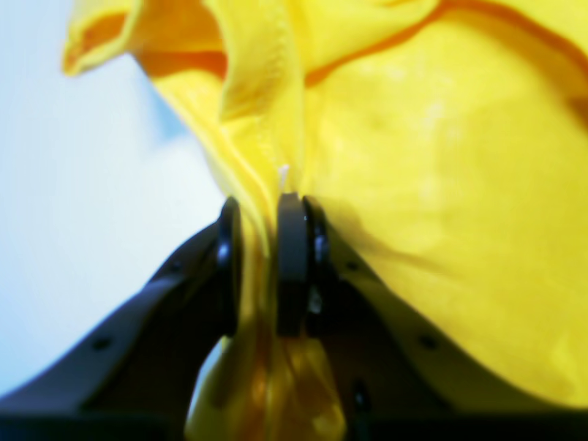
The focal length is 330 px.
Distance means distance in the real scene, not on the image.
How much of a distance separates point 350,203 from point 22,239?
0.179m

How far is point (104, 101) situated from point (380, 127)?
119mm

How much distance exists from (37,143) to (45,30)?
5.2 cm

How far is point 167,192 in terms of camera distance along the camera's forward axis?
14.6 centimetres

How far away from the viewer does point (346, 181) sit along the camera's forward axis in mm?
126

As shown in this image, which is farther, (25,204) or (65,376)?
(25,204)

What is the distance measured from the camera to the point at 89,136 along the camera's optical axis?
147 millimetres

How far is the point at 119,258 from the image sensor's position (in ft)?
0.517

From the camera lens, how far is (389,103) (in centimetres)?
12.6

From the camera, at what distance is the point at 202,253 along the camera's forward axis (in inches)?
3.37

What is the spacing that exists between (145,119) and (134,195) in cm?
3.4

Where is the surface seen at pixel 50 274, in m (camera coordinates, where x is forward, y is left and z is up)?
(0.174, 0.136, -0.030)

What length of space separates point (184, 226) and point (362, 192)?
0.080 m

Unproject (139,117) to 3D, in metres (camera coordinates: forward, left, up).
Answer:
(0.144, 0.069, 0.046)

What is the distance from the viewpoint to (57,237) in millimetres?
166

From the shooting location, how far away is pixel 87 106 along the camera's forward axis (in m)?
0.144

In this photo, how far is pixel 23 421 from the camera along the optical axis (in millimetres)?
37

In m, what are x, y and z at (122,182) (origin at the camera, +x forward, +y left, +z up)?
(0.149, 0.080, 0.018)

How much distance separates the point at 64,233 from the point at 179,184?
76 mm

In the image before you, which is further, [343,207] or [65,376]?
[343,207]
